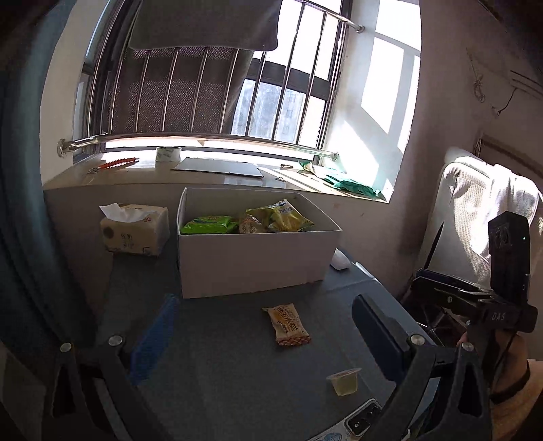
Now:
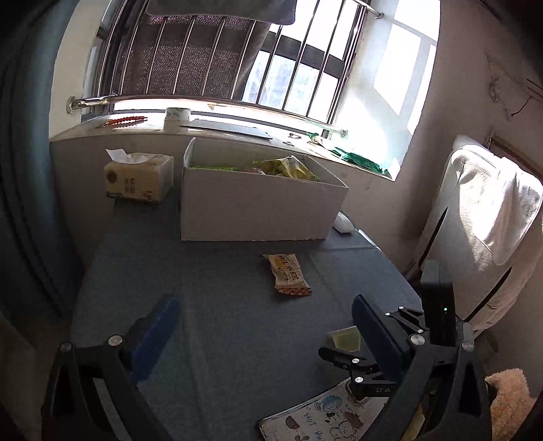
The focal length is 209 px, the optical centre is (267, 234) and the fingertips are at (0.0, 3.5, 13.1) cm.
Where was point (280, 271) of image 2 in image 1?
[279, 324]
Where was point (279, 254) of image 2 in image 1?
[278, 306]
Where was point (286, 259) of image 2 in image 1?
[285, 311]
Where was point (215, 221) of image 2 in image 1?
[214, 280]
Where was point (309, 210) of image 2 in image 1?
[304, 258]
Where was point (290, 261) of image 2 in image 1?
[289, 312]
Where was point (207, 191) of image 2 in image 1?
[203, 255]
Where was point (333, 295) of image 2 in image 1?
[332, 341]
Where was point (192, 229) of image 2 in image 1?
[192, 288]
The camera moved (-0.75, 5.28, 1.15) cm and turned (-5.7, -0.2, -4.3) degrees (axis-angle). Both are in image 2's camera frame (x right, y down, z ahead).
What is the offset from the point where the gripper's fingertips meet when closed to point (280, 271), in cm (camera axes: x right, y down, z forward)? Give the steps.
In image 1: (279, 324)
Lens distortion: too large to triangulate
Estimated depth ≈ 28.9 cm
Right of the camera = (x - centre x) · depth / focal length = (280 - 267) · 28.9 / 209 = 1.8 cm
Down from the camera = (y - centre y) · depth / focal length = (271 - 234) · 28.9 / 209 = 5.1 cm
From the fingertips = (right, down, depth) - fingertips = (1.8, 5.1, 28.9) - (0.0, 3.5, 13.1) = (1.8, 1.6, 15.8) cm
Between the fingers? no
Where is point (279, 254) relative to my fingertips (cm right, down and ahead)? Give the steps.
In image 1: (278, 306)
Lens distortion: too large to triangulate
Estimated depth ≈ 32.0 cm
Right of the camera = (x - centre x) · depth / focal length = (279 - 267) · 32.0 / 209 = 1.8 cm
Down from the camera = (y - centre y) · depth / focal length = (254 - 234) · 32.0 / 209 = 3.1 cm
From the fingertips = (right, down, depth) - fingertips = (1.8, 3.1, 32.0) - (0.0, 3.5, 13.1) = (1.8, -0.4, 18.9) cm
Between the fingers? no
